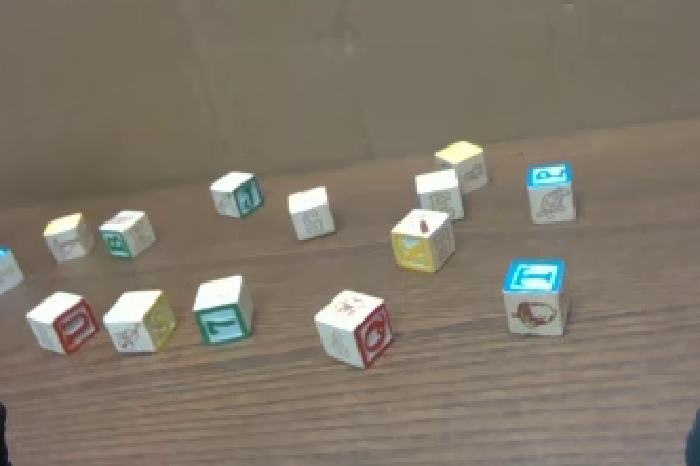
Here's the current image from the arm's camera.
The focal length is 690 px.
- In the camera image, does the blue-faced cube near (532, 285) fail to be on the gripper's left?
- yes
- Facing the camera, which way do I nudge the wooden cube near (355, 329) so it gets nearer the blue-faced cube near (532, 285), my right or left?
- left
- In a swap of the wooden cube near (355, 329) and the blue-lettered cube near (224, 306), is the blue-lettered cube near (224, 306)'s trip across the image toward the left or right?
- right
- Sweeping your eyes across from the left edge, would the blue-lettered cube near (224, 306) be seen before or after the midpoint?
- before
